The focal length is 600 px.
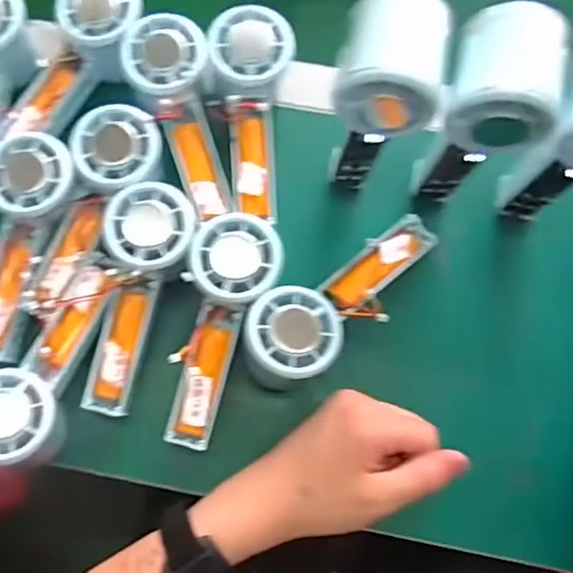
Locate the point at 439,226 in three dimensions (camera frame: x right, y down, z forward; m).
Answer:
(0.109, -0.043, 0.463)

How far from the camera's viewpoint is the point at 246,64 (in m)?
0.423

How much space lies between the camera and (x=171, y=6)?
0.864 m

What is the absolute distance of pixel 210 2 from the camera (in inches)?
34.42

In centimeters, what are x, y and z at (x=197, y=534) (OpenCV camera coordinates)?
(-5.2, 14.5, 34.0)

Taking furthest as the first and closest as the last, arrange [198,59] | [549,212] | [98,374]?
[549,212] → [198,59] → [98,374]

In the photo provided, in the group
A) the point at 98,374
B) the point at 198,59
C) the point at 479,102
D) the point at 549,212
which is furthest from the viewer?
the point at 549,212

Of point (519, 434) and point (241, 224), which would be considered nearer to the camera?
point (241, 224)

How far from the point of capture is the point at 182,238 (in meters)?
0.381

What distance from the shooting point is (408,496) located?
34.3cm

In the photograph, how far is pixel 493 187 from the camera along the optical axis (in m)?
0.472

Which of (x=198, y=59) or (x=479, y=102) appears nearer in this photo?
(x=479, y=102)

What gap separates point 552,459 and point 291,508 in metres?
0.193

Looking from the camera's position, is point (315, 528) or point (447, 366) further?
point (447, 366)

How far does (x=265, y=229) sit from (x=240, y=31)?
0.144 metres

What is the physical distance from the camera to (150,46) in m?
0.415

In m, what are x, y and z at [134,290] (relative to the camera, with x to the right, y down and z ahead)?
(-0.104, 0.003, 0.400)

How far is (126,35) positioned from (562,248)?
34.2 centimetres

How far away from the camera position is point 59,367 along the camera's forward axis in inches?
14.70

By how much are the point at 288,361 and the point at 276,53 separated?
213 mm

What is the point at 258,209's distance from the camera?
1.395 ft

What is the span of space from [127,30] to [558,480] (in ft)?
1.396

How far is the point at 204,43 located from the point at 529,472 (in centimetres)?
37.1
